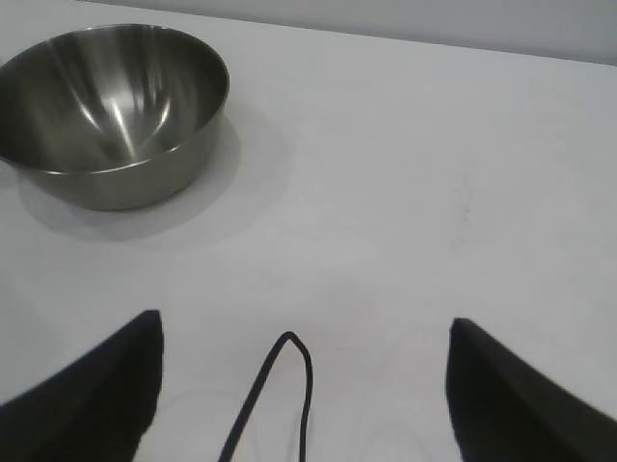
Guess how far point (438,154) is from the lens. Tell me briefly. The image puts point (438,154) at a depth of 399 mm.
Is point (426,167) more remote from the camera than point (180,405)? Yes.
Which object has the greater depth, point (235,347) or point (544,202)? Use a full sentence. Of point (235,347) and point (544,202), the one with the larger depth is point (544,202).
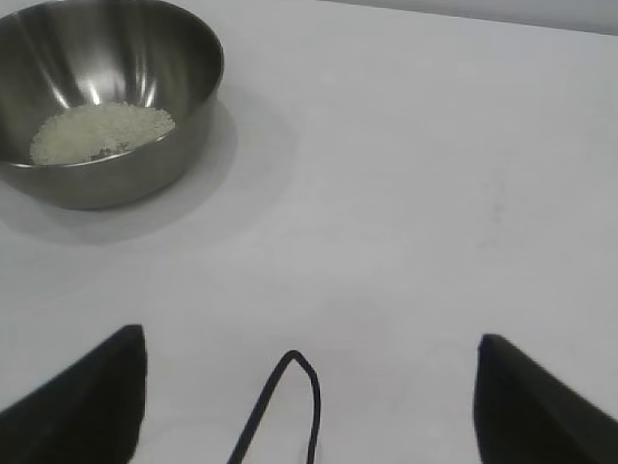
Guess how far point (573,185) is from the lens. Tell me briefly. The image puts point (573,185) at a depth of 374 mm.
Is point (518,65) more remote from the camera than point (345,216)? Yes.
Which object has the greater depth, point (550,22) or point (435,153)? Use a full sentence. Of point (550,22) and point (435,153), the one with the larger depth is point (550,22).
